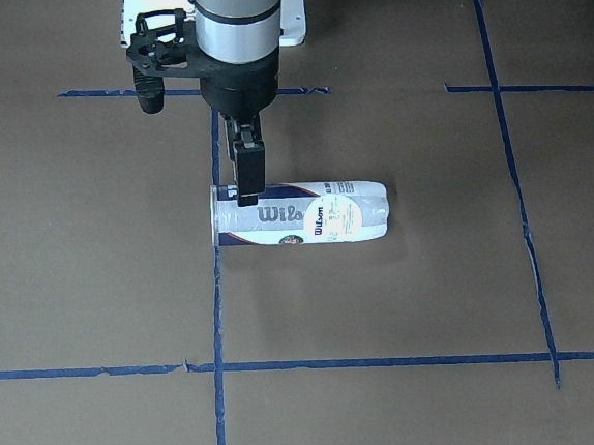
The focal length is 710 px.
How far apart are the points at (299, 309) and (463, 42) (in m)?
0.499
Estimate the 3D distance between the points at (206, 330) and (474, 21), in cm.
62.8
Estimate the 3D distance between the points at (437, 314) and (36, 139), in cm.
57.1
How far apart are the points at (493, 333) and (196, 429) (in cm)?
37.5
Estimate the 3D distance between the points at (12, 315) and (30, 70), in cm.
36.8
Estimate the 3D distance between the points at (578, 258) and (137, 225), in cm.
56.7
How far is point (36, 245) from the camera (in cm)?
88.8
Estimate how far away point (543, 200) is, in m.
0.949
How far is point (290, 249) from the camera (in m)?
0.895
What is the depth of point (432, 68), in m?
1.025
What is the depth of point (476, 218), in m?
0.927
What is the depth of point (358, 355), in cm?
84.5
